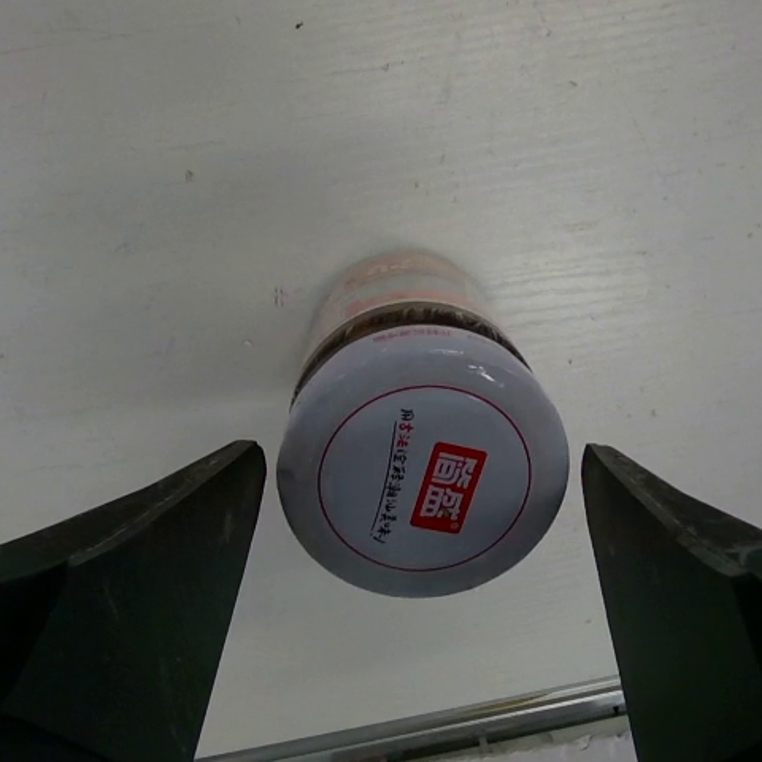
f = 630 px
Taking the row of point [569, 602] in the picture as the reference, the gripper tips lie above it.
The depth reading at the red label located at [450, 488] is 13.0cm.
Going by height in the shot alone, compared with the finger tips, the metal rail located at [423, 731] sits lower.
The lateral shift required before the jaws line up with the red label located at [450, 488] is 0.7cm to the right.
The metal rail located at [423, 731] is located 20.4cm from the end effector's fingertips.
